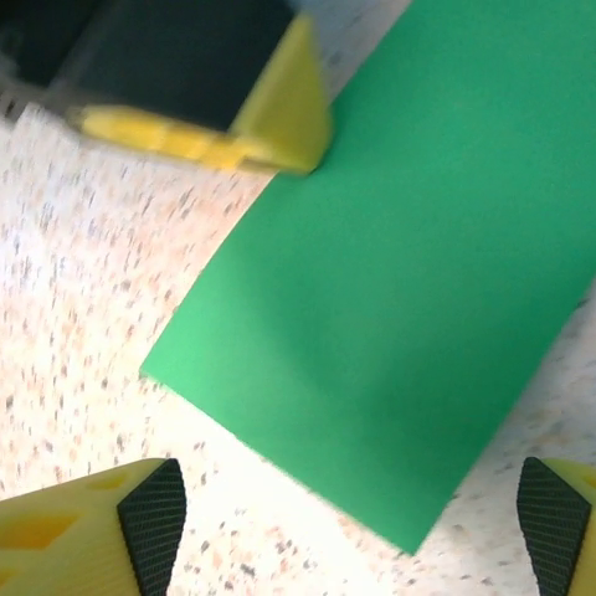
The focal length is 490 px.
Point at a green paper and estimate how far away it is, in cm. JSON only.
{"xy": [365, 328], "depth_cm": 14.4}
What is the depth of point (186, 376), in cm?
14.5
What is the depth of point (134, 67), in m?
0.10
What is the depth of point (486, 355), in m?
0.14
